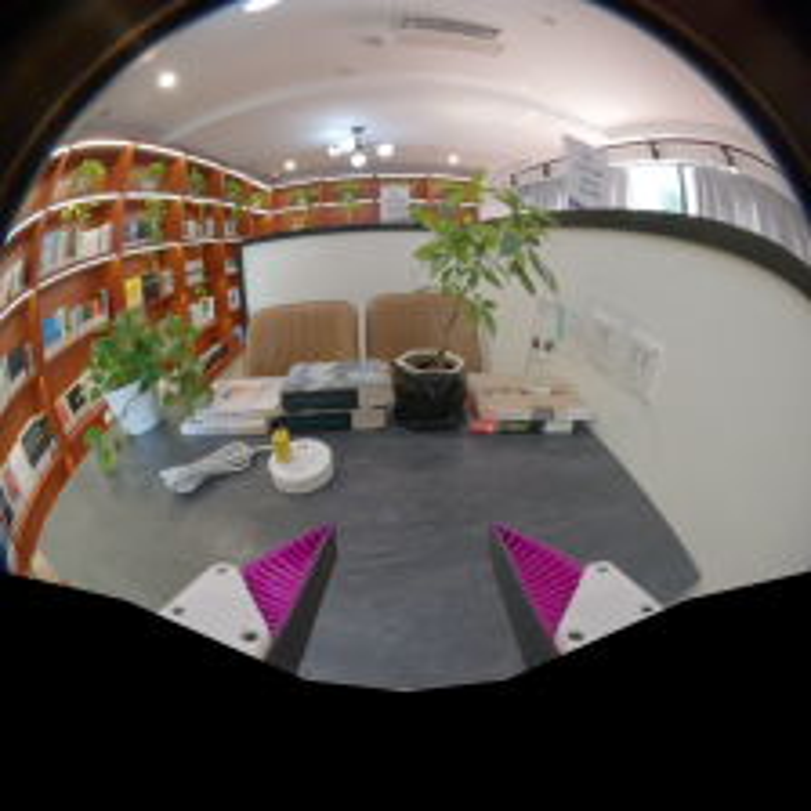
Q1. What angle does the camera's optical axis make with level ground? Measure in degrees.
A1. 29°

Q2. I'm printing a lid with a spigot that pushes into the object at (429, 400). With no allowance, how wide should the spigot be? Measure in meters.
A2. 0.109 metres

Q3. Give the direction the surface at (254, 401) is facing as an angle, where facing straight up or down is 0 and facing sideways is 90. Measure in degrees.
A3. 3°

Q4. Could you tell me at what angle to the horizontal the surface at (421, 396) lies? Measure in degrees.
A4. 89°

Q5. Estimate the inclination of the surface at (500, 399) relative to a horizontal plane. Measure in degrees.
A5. 2°

